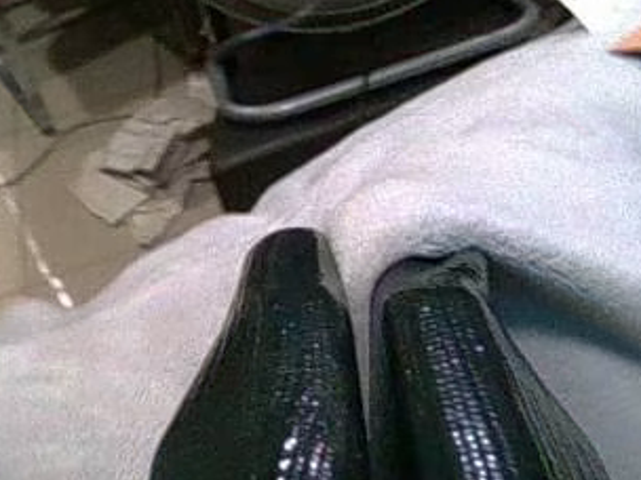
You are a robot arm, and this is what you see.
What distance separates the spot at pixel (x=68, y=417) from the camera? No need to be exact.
about 10 centimeters

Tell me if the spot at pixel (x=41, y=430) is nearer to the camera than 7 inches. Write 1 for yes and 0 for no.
1

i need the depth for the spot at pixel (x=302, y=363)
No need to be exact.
about 7 centimeters

